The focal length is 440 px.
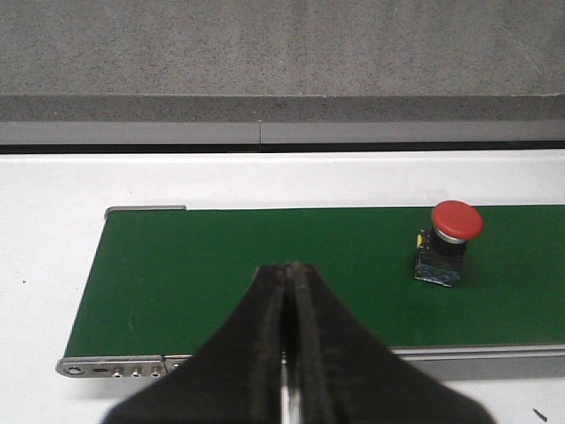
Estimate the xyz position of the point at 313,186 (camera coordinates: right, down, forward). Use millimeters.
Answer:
(40, -33, 564)

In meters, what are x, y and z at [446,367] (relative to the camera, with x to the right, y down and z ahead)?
(0.152, 0.144, 0.417)

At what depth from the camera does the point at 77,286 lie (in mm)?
457

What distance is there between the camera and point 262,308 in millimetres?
87

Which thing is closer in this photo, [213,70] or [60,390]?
[60,390]

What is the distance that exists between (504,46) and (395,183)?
0.877 feet

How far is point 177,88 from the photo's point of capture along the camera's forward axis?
53.5 cm

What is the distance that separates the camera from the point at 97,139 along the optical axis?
0.582 meters

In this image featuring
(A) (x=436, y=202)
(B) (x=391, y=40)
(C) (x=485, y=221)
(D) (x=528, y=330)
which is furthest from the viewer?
(B) (x=391, y=40)

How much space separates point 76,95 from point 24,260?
197 millimetres

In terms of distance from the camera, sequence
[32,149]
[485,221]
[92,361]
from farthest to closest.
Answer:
[32,149], [485,221], [92,361]

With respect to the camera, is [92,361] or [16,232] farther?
[16,232]

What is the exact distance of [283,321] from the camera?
0.305ft

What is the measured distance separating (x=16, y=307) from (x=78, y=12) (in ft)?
1.485

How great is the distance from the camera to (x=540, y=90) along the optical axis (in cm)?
54.9

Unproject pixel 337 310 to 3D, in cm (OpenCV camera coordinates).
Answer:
(1.1, 1.9, 8.6)

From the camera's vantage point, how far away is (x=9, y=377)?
0.395 m

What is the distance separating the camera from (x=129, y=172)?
0.569m

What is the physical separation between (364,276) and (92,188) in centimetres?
35.6

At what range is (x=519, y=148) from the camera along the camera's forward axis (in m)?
0.624

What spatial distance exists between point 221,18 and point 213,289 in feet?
1.508

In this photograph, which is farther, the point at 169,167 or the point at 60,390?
the point at 169,167

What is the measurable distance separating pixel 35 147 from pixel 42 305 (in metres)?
0.247
